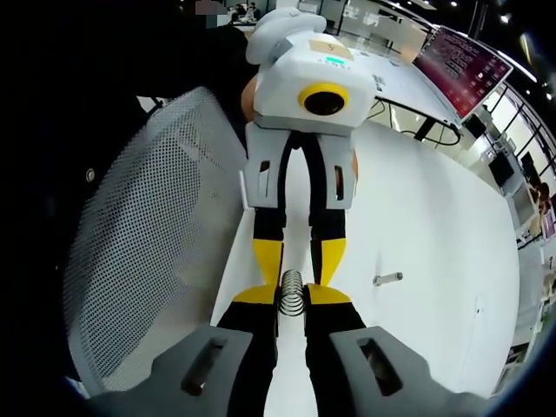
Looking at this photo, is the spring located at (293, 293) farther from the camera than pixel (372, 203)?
No.
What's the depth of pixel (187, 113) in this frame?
17.2 cm.
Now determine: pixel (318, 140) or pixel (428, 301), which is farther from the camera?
Pixel (428, 301).
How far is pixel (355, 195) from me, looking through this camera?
30.7 cm.
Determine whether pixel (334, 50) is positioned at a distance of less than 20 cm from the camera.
Yes.
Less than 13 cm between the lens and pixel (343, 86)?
Yes.
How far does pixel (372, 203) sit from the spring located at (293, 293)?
25.1 cm.
